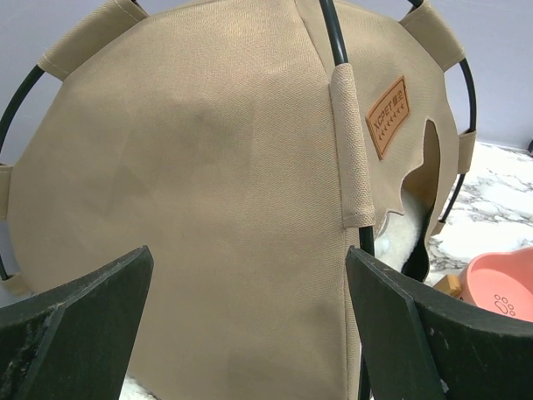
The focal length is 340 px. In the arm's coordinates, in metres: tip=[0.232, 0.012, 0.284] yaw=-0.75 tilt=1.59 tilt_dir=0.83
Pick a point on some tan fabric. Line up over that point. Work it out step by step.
Tan fabric: at (424, 24)
Spot straight below the gripper: (236, 340)
Error right in the picture ≈ 0.120 m
Error up in the picture ≈ 0.185 m
Picture right, in the arm's axes = (cos(yaw), sin(yaw)) = (cos(-0.75), sin(-0.75)) = (0.732, -0.682)
Picture up, in the arm's axes = (-sin(yaw), cos(yaw)) = (0.682, 0.732)
Move = error right * picture right + error up * picture up = 0.120 * (0.732, -0.682) + 0.185 * (0.682, 0.732) = (0.214, 0.054) m
Goal = tip + move = (0.232, 0.012) + (0.214, 0.054) = (0.446, 0.066) m
Distance to move = sqrt(0.214^2 + 0.054^2) = 0.221 m
Lined up already (within 0.02 m)? 0.221 >= 0.02, so no
